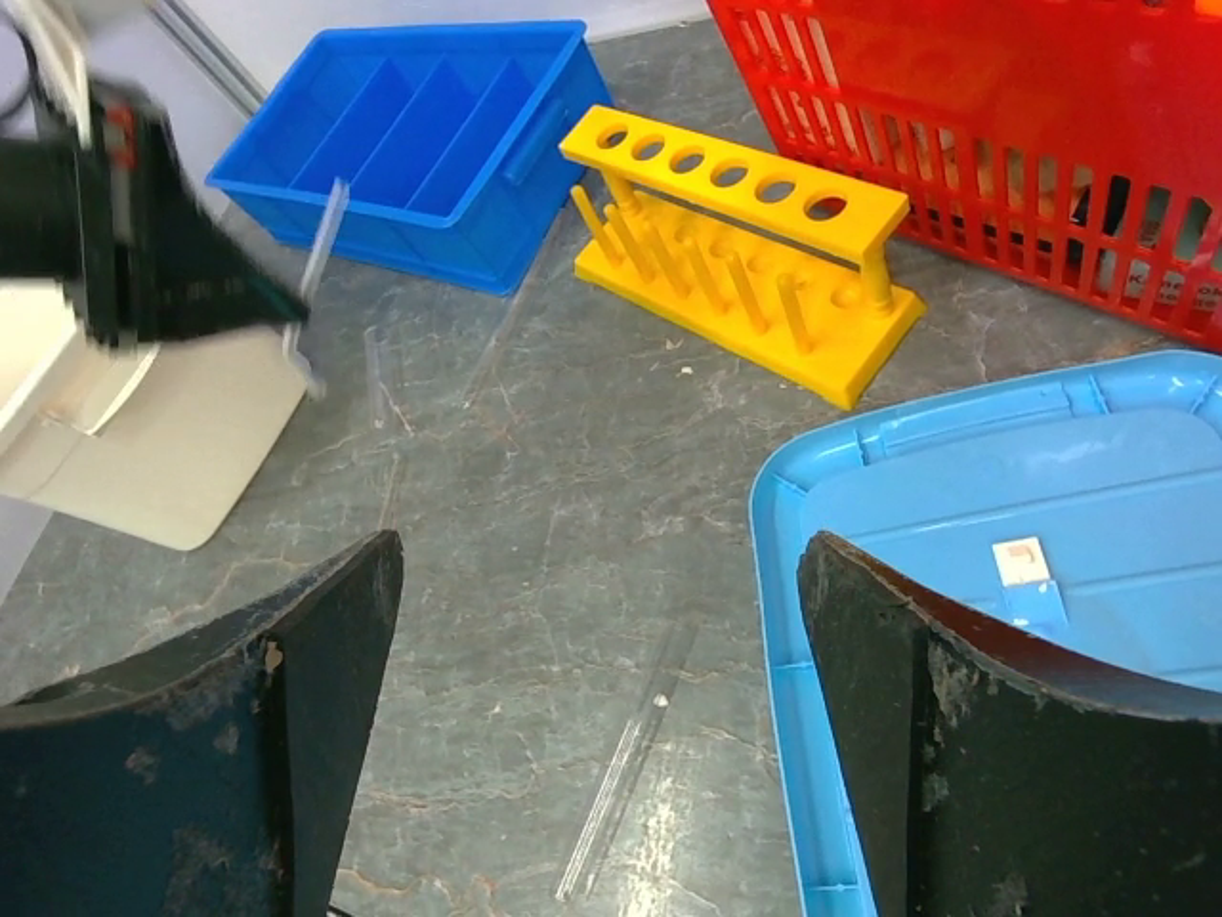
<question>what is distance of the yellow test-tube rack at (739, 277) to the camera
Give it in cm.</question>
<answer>40.6cm</answer>
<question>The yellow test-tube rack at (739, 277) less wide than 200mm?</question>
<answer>yep</answer>
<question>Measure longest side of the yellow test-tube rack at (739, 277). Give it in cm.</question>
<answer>24.3cm</answer>
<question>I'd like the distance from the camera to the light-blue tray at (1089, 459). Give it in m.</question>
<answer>0.349m</answer>
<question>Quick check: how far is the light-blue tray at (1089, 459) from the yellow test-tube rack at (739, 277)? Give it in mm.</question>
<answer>192mm</answer>
